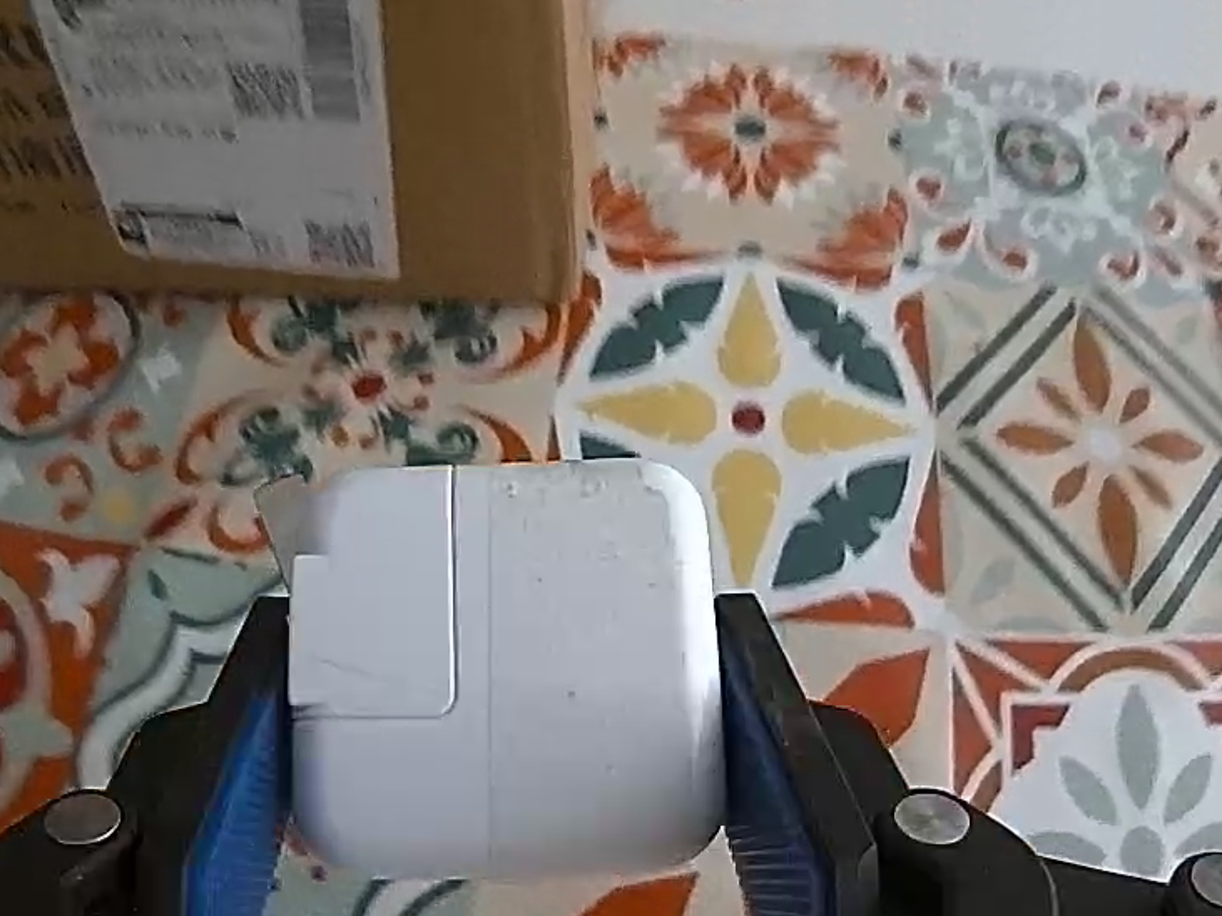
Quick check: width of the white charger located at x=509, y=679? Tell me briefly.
I'd estimate 43 mm.
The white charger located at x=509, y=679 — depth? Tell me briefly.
Its depth is about 97 mm.
